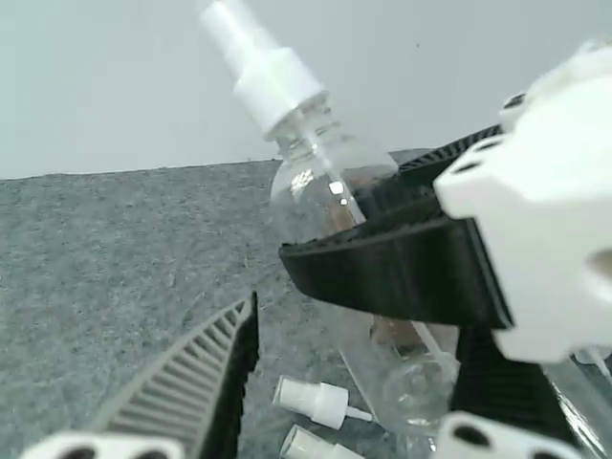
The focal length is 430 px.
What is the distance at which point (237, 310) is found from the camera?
115mm

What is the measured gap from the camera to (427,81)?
52.8cm

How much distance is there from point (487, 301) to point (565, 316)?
12mm

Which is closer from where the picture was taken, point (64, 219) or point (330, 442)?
point (330, 442)

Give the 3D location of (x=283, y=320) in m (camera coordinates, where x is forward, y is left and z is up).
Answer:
(0.325, 0.016, -0.067)

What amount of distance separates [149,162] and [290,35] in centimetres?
20.7

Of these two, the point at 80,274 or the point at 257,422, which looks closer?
the point at 257,422

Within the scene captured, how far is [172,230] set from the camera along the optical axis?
15.90 inches

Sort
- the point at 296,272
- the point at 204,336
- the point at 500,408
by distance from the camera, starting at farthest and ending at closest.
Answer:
the point at 296,272 > the point at 204,336 > the point at 500,408

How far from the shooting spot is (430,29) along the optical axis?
0.49 meters

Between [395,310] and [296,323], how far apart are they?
23.4cm

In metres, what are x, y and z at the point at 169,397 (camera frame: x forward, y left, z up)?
(0.085, 0.026, -0.032)

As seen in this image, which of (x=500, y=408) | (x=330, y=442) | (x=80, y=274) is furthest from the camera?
(x=80, y=274)

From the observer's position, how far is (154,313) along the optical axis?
32.3 centimetres

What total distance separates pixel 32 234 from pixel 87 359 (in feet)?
0.53

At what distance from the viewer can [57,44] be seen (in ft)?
1.30

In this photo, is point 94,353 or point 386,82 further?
point 386,82

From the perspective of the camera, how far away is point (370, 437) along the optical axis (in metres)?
0.26

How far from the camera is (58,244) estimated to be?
1.238ft

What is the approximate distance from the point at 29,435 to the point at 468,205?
278mm

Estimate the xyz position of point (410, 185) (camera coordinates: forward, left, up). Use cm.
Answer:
(15.0, -3.7, 1.6)

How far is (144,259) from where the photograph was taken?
36.9 centimetres

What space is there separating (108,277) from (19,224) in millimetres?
122
